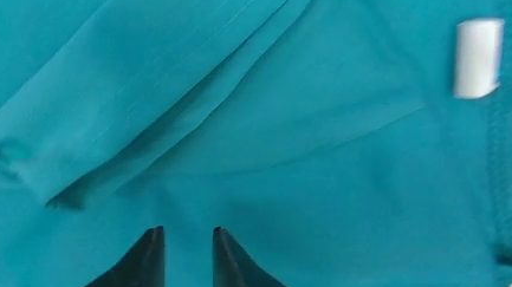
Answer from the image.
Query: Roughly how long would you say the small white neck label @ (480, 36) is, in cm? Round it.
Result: 3 cm.
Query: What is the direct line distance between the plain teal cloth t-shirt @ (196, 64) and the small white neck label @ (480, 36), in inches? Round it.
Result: 4 in.
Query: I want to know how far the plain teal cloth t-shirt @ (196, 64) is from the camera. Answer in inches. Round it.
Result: 7 in.
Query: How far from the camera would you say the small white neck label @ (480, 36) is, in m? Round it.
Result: 0.16 m.
